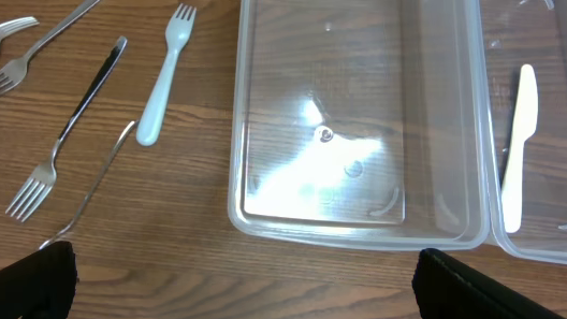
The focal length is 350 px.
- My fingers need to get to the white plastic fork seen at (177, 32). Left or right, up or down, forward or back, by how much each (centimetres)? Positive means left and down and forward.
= (+7, -1, +31)
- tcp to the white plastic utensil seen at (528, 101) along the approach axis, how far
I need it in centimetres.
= 27
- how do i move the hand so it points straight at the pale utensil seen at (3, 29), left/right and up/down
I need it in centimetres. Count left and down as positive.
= (+25, -1)
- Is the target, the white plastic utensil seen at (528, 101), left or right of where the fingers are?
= right
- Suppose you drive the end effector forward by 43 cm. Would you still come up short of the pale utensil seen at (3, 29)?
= nope
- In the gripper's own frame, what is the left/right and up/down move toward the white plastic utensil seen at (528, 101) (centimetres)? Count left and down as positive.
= (-30, +5)
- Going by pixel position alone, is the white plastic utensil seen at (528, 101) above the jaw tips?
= yep
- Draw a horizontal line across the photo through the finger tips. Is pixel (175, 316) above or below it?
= below
